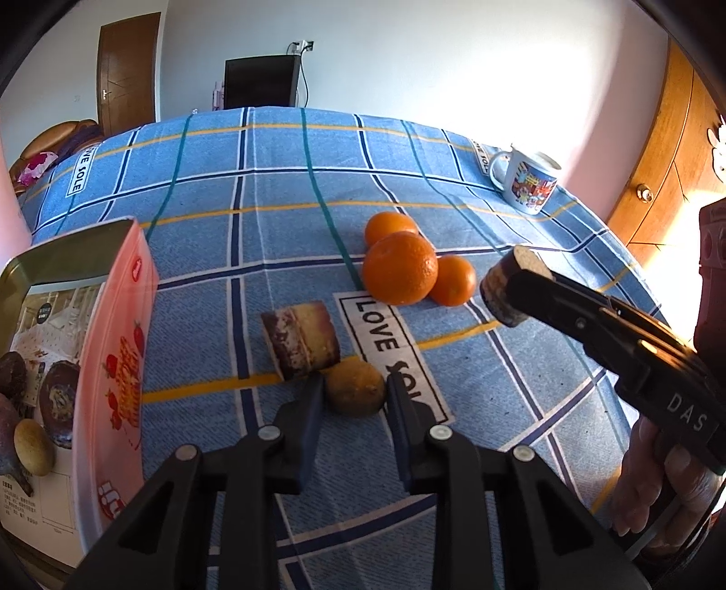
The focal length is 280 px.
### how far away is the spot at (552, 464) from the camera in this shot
0.114 meters.

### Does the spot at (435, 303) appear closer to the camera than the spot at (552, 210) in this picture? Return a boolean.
True

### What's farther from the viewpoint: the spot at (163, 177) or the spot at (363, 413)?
The spot at (163, 177).

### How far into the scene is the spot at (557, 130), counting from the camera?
0.675 meters.

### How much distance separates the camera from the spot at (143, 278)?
0.125 meters.

